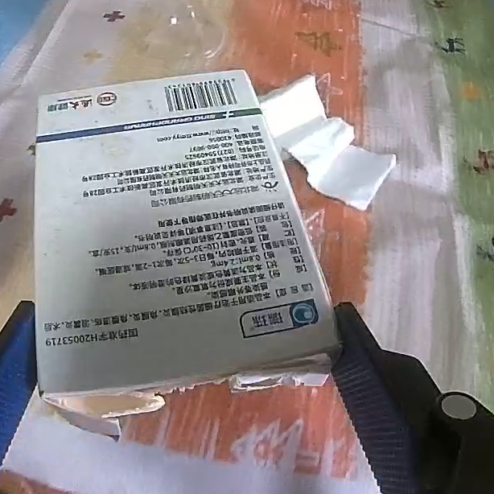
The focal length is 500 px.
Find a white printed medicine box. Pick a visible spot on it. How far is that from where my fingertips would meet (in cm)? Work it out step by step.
Where the fingertips would meet: at (189, 324), depth ≈ 12.9 cm
White printed medicine box: at (174, 261), depth ≈ 11.7 cm
Forward = object depth - fingertip depth = 11.7 - 12.9 = -1.2 cm
Right of the fingertips ≈ -0.4 cm
Down from the fingertips ≈ -1.9 cm
Straight-line distance = √(forward² + right² + down²) = √((-1.2)² + (-0.4)² + (-1.9)²) = 2.3 cm
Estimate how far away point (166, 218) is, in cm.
12.4
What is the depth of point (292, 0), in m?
0.461
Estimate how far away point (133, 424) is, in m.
0.227
